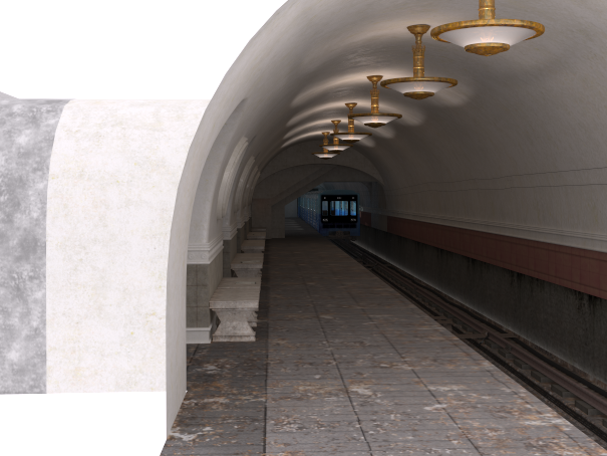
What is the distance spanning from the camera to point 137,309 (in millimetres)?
8319

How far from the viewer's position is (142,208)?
8318 mm

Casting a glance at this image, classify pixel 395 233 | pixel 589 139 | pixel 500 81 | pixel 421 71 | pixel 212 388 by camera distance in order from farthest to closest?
pixel 395 233, pixel 500 81, pixel 589 139, pixel 421 71, pixel 212 388

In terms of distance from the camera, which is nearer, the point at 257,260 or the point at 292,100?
the point at 292,100

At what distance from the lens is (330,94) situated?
60.7 ft

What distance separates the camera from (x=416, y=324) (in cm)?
1243

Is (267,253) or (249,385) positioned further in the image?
(267,253)

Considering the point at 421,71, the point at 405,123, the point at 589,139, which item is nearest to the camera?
the point at 421,71

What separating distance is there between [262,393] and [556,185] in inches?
317

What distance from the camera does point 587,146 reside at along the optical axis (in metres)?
12.5

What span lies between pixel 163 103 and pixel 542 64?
530 cm

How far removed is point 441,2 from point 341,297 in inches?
273

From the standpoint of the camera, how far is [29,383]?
8301mm

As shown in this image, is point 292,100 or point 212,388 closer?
point 212,388

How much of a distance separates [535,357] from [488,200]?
4.78 m

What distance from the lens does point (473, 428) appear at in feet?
22.8

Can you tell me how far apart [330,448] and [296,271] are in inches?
583

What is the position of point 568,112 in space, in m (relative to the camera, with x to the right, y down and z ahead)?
(3.73, -1.62, 12.40)

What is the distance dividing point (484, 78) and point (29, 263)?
8.29 metres

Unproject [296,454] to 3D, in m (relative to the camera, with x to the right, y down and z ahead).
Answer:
(-0.05, 1.58, 6.30)

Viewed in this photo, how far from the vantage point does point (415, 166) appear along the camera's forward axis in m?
26.7

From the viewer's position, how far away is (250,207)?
3499 cm

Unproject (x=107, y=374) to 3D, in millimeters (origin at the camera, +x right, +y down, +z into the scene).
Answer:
(-1805, 1346, 8326)
